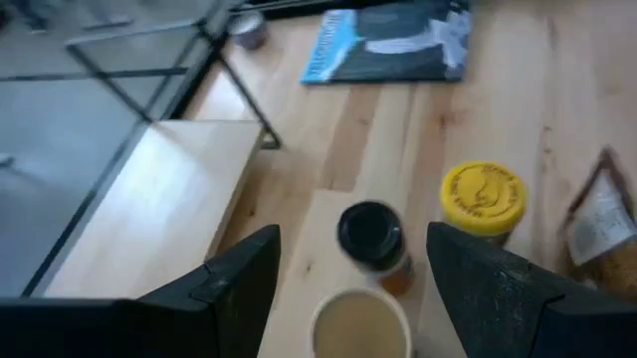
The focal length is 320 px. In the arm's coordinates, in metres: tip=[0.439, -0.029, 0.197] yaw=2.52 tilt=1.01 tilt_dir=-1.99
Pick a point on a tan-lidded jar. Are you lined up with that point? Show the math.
Tan-lidded jar: at (360, 323)
Spot straight below the gripper: (388, 308)
Offset right in the picture ≈ -0.018 m
Offset up in the picture ≈ -0.006 m
Picture right, in the arm's axes = (cos(yaw), sin(yaw)) = (cos(2.52), sin(2.52)) = (-0.813, 0.582)
Picture up, in the arm's axes = (-sin(yaw), cos(yaw)) = (-0.582, -0.813)
Move = offset right × picture right + offset up × picture up = -0.018 × (-0.813, 0.582) + (-0.006) × (-0.582, -0.813) = (0.018, -0.006) m
Goal = tip + move = (0.439, -0.029) + (0.018, -0.006) = (0.457, -0.035) m
Length of the move = √(0.018² + (-0.006)²) = 0.019 m
Lined up (within 0.02 m)? 0.019 < 0.02, so yes
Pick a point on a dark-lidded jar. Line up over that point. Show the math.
Dark-lidded jar: at (370, 236)
Spot straight below the gripper: (388, 308)
Offset right in the picture ≈ -0.007 m
Offset up in the picture ≈ 0.049 m
Picture right, in the arm's axes = (cos(yaw), sin(yaw)) = (cos(2.52), sin(2.52)) = (-0.813, 0.582)
Picture up, in the arm's axes = (-sin(yaw), cos(yaw)) = (-0.582, -0.813)
Move = offset right × picture right + offset up × picture up = -0.007 × (-0.813, 0.582) + 0.049 × (-0.582, -0.813) = (-0.023, -0.044) m
Goal = tip + move = (0.439, -0.029) + (-0.023, -0.044) = (0.416, -0.073) m
Length of the move = √((-0.023)² + (-0.044)²) = 0.050 m
Lined up before the move (within 0.02 m)? 0.050 ≥ 0.02, so no
